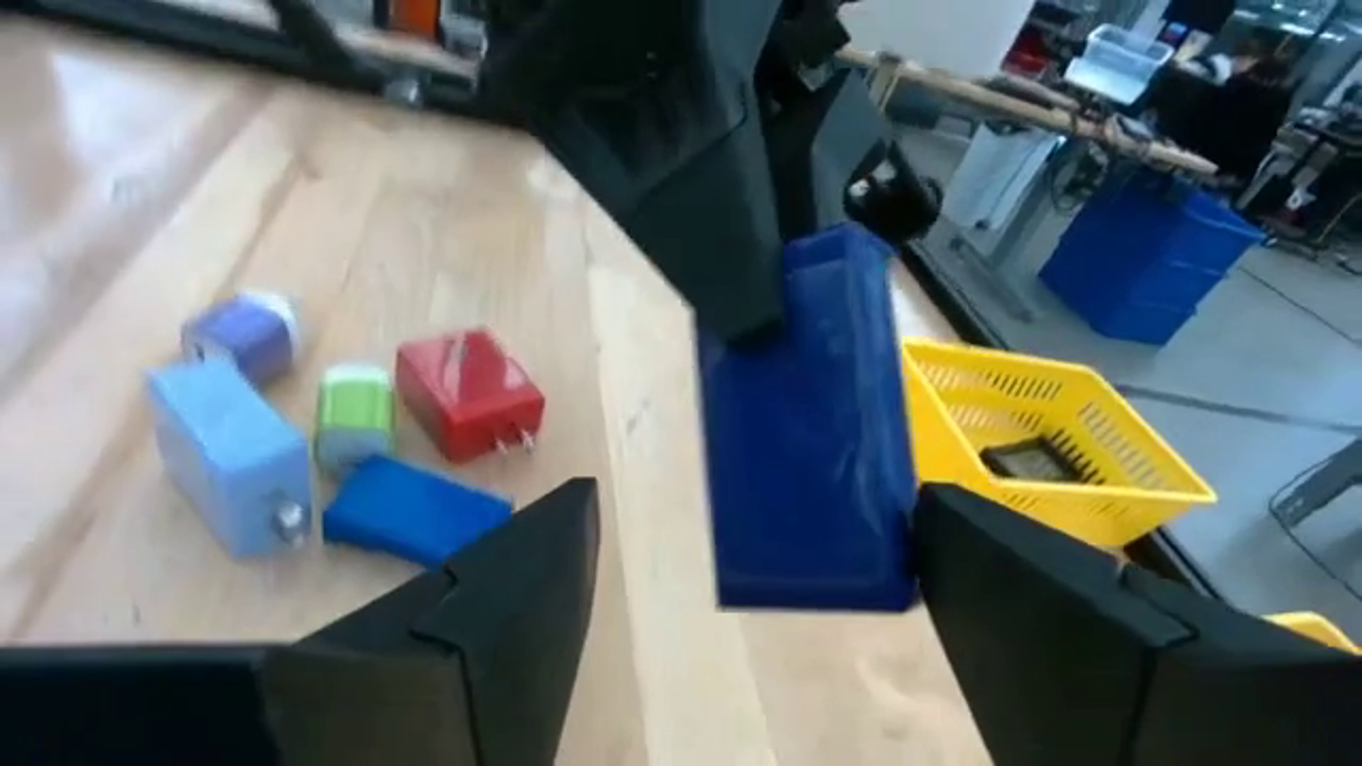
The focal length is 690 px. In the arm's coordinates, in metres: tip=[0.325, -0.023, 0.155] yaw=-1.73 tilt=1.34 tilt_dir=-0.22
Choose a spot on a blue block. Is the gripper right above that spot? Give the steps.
Blue block: pixel (409, 513)
Going straight down, the gripper lands at: (740, 527)
Offset right in the image ≈ -0.084 m
Offset up in the image ≈ 0.106 m
Image right, in the arm's axes = (cos(yaw), sin(yaw)) = (cos(-1.73), sin(-1.73)) = (-0.159, -0.987)
Image up, in the arm's axes = (-sin(yaw), cos(yaw)) = (0.987, -0.159)
Move = offset right × image right + offset up × image up = -0.084 × (-0.159, -0.987) + 0.106 × (0.987, -0.159) = (0.118, 0.066) m
New position = tip + move = (0.325, -0.023) + (0.118, 0.066) = (0.443, 0.043) m
Distance to move = √(0.118² + 0.066²) = 0.135 m
Lined up (within 0.02 m)? 0.135 ≥ 0.02, so no
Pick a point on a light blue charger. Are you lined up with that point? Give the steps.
Light blue charger: pixel (235, 450)
Going straight down, the gripper lands at: (740, 527)
Offset right in the image ≈ -0.137 m
Offset up in the image ≈ 0.092 m
Image right, in the arm's axes = (cos(yaw), sin(yaw)) = (cos(-1.73), sin(-1.73)) = (-0.159, -0.987)
Image up, in the arm's axes = (-sin(yaw), cos(yaw)) = (0.987, -0.159)
Move = offset right × image right + offset up × image up = -0.137 × (-0.159, -0.987) + 0.092 × (0.987, -0.159) = (0.113, 0.121) m
New position = tip + move = (0.325, -0.023) + (0.113, 0.121) = (0.438, 0.098) m
Distance to move = √(0.113² + 0.121²) = 0.166 m
Lined up (within 0.02 m)? 0.166 ≥ 0.02, so no
